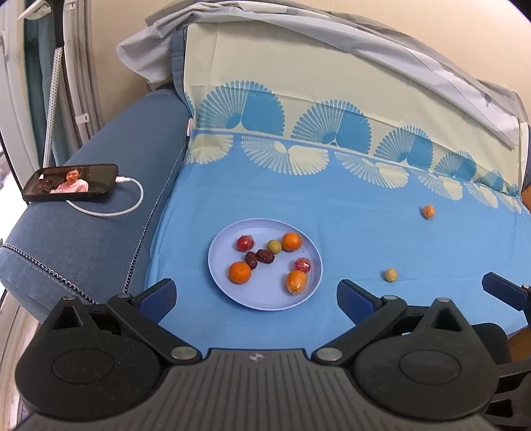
If the phone is handed over to where the yellow-green fruit @ (273, 246) sits, which way does it travel in the image, left or right?
[A] left [B] right

[B] right

From the camera's view, which of right or left makes the statement 'the yellow-green fruit @ (273, 246) lies to the ___ of the phone' untrue?
[A] right [B] left

[B] left

When rendering a z-buffer whose values increase with distance from the camera, which has the smaller value, the yellow-green fruit @ (273, 246) or the phone?
[A] the yellow-green fruit [B] the phone

[B] the phone

